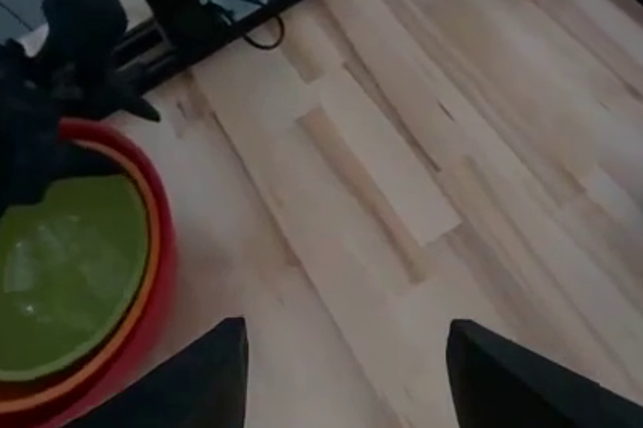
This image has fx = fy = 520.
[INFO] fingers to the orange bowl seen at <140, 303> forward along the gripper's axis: 8.9 in
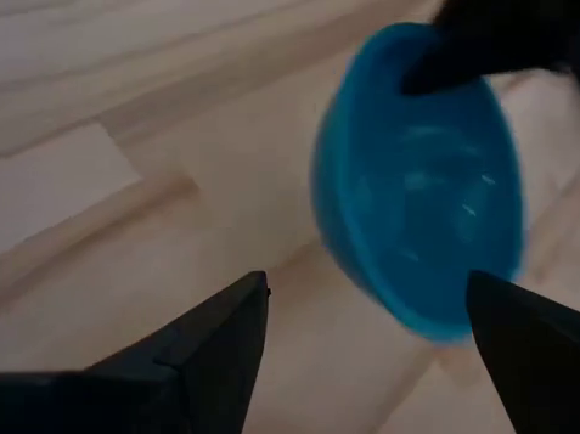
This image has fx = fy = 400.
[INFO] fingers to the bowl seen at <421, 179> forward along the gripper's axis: 5.0 in
